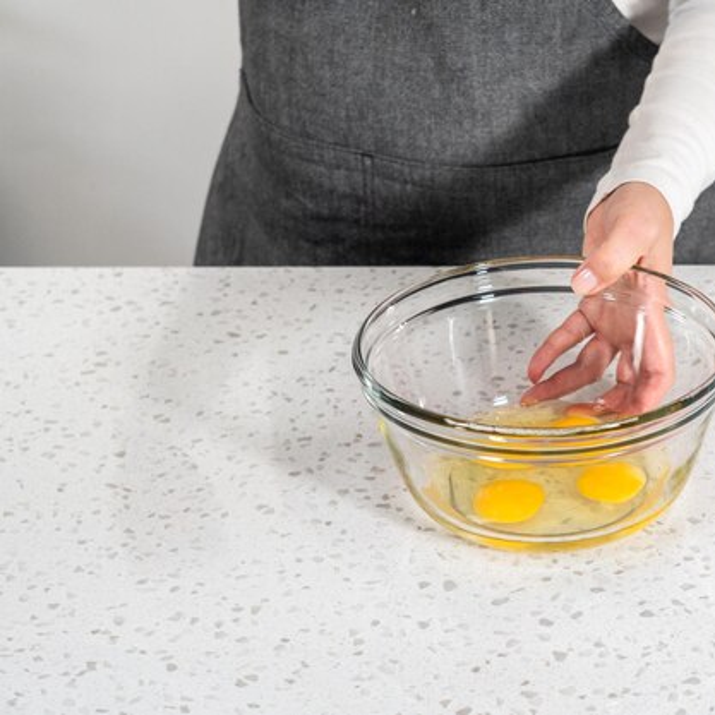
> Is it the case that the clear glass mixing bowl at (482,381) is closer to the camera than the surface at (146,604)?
no
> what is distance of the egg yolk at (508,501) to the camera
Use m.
From the viewpoint of this photo, the egg yolk at (508,501) is 1.097 metres away.
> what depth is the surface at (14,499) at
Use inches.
The distance between the lens and the surface at (14,499) is 45.4 inches.
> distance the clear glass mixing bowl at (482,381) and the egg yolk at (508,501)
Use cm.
The Euclidean distance from the clear glass mixing bowl at (482,381) to the egg yolk at (508,501) measures 16.9 centimetres.
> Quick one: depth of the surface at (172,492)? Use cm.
The z-distance from the camera to the surface at (172,492) is 115.6 centimetres.
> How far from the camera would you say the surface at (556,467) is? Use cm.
Looking through the camera, the surface at (556,467) is about 108.5 centimetres away.
